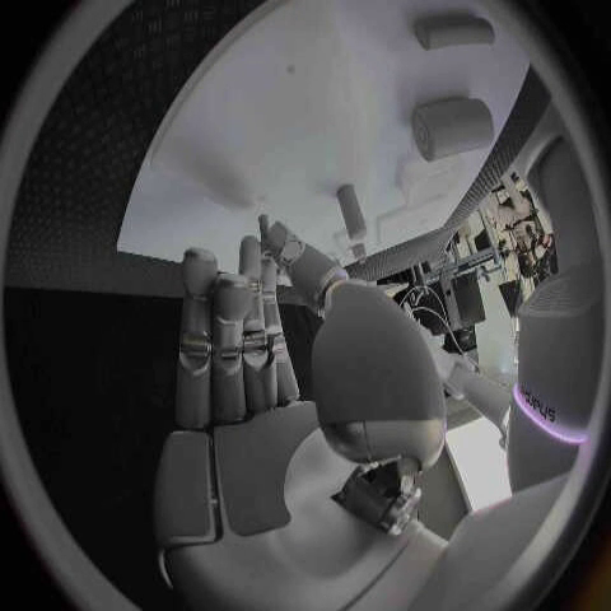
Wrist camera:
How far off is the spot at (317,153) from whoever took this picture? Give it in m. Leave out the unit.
0.096

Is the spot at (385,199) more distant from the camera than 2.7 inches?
yes

